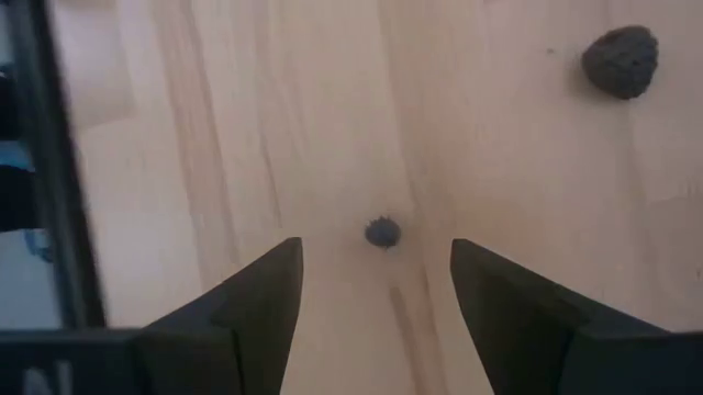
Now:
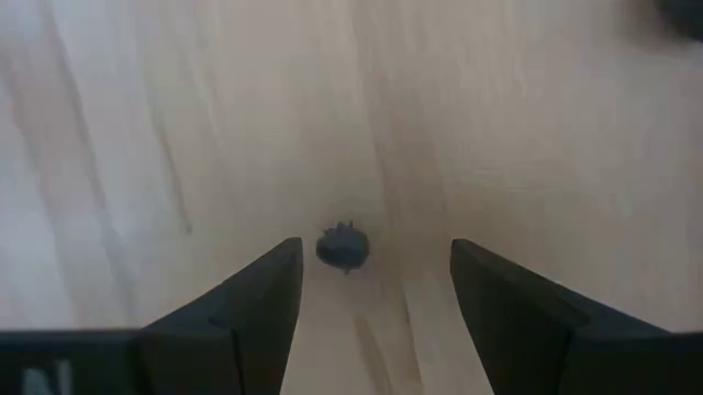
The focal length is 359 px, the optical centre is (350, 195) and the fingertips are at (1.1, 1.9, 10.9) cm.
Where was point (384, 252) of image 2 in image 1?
[411, 237]
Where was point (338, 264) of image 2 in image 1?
[379, 245]
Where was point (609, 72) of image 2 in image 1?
[557, 116]
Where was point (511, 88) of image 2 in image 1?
[493, 126]
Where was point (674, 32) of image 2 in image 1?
[598, 90]
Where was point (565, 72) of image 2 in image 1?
[528, 116]
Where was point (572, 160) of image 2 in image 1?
[538, 177]
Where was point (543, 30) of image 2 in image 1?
[512, 87]
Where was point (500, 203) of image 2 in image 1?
[490, 204]
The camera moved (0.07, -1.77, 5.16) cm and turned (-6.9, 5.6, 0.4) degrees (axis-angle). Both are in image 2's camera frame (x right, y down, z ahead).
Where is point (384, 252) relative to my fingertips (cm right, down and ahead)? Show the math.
Same point in image 1: (411, 237)
Lens distortion: small
With the camera's turn undone = (411, 237) rotated by (6.9, -5.6, -0.4) degrees = (375, 193)
Parallax in y = 193 - 252 = -59 px
Pixels from centre = 193 - 195 = -2 px
Depth = (focal length × move down - pixels from centre × move ahead) / parallax = (359 × (-1.77) - (-2) × 5.16) / (-59) = (-635.43 - (-10.32)) / (-59) = -625.11 / (-59) = 10.6 cm
Right of the camera = (x - centre x) × depth / focal length = (384 - 350) × 10.6 / 359 = 1.0 cm
Down from the camera = (y - centre y) × depth / focal length = (252 - 195) × 10.6 / 359 = 1.7 cm
Offset = (right, down, depth) - fingertips = (1.0, 1.7, 10.6) - (1.1, 1.9, 10.9) = (-0.1, -0.2, -0.3) cm
Between the fingers? yes
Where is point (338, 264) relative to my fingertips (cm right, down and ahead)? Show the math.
Same point in image 1: (379, 245)
Lens distortion: small
With the camera's turn undone = (379, 245) rotated by (6.9, -5.6, -0.4) degrees = (344, 201)
Parallax in y = 201 - 264 = -63 px
Pixels from centre = 201 - 195 = 6 px
Depth = (focal length × move down - pixels from centre × move ahead) / parallax = (359 × (-1.77) - 6 × 5.16) / (-63) = (-635.43 - 30.96) / (-63) = -666.39 / (-63) = 10.6 cm
Right of the camera = (x - centre x) × depth / focal length = (338 - 350) × 10.6 / 359 = -0.4 cm
Down from the camera = (y - centre y) × depth / focal length = (264 - 195) × 10.6 / 359 = 2.0 cm
Offset = (right, down, depth) - fingertips = (-0.4, 2.0, 10.6) - (1.1, 1.9, 10.9) = (-1.5, 0.1, -0.3) cm
Between the fingers? yes
